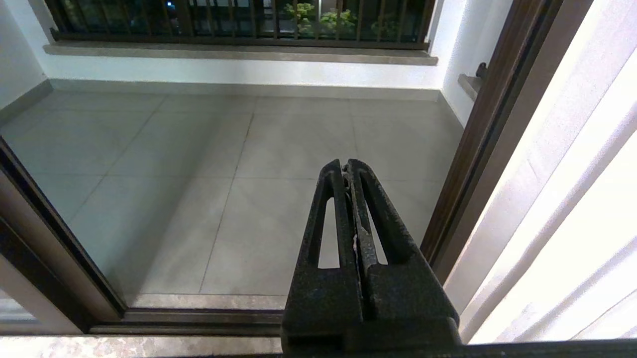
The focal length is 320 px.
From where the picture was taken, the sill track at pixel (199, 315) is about 96 centimetres away.
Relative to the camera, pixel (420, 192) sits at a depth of 130 centimetres.
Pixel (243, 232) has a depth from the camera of 115 centimetres.
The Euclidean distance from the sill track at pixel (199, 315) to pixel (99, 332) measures 32 centimetres.
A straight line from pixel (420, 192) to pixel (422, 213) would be 10 centimetres long.
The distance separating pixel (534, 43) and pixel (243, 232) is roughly 102 centimetres.
